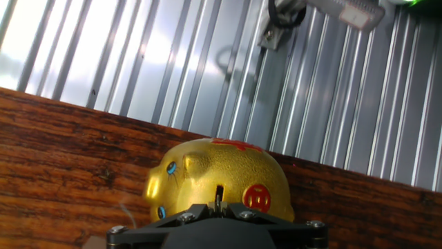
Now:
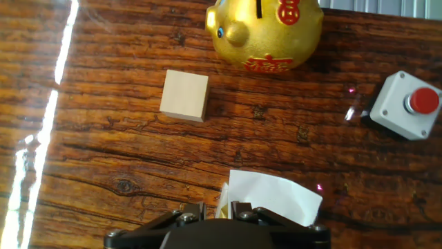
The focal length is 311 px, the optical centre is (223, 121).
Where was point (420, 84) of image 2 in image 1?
out of view
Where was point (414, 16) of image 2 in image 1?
[381, 175]
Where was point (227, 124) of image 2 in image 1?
out of view
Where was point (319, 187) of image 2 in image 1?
out of view
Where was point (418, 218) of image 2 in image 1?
out of view
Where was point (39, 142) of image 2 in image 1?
out of view
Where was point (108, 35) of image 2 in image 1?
[3, 163]
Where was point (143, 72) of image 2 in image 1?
[49, 221]
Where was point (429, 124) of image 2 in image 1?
out of view
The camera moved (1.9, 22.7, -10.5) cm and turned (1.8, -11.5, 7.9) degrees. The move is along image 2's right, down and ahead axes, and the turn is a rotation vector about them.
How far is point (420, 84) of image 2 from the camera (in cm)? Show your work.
In image 1: out of view, so can't triangulate
Depth: about 42.8 cm
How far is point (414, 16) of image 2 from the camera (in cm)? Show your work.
In image 1: (381, 175)
Lens distortion: small
Without the rotation = (381, 175) rotated by (-1.8, 11.5, -7.9) degrees = (479, 163)
Parallax in y = 163 - 16 = 147 px
Pixels from centre = 163 - 121 = 42 px
Depth = (focal length * move down - pixels from centre * move ahead) / parallax = (311 * 22.7 - 42 * (-10.5)) / 147 = (7059.7 - (-441)) / 147 = 7500.7 / 147 = 51.0 cm
